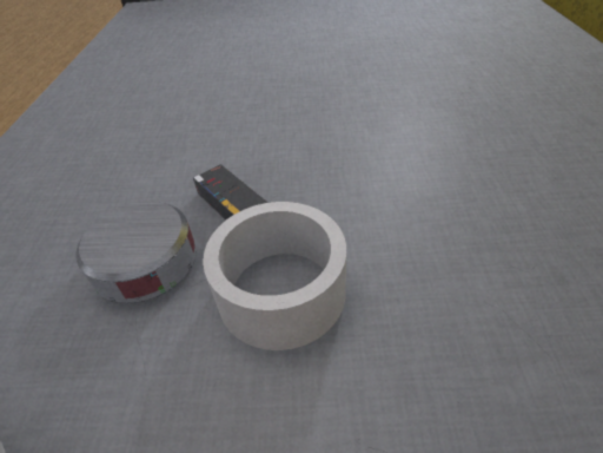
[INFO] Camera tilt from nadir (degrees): 45
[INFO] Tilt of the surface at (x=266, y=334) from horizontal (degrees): 90
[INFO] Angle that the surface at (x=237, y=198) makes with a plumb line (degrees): 90
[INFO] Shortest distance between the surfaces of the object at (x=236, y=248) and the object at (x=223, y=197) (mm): 23
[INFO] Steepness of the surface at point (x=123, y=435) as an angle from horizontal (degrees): 0
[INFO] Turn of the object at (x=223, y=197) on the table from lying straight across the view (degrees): 50
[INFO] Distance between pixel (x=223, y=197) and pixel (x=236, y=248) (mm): 72
